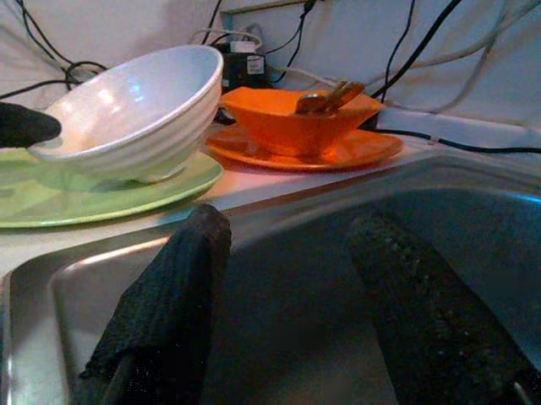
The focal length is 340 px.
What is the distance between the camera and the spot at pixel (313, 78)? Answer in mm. In camera coordinates, the spot at pixel (313, 78) has a depth of 602 millimetres.
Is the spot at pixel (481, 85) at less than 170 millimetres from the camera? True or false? false
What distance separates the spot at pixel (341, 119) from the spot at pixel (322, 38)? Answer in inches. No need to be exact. The vector from the spot at pixel (341, 119) to the spot at pixel (322, 38) has a length of 12 inches.
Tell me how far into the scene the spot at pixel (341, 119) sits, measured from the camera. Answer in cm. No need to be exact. The z-distance from the camera to the spot at pixel (341, 119) is 32 centimetres.
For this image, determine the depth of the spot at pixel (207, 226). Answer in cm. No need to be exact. From where the picture was taken, the spot at pixel (207, 226) is about 9 centimetres away.
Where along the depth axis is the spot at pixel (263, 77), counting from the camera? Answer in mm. From where the picture was taken, the spot at pixel (263, 77) is about 672 millimetres away.
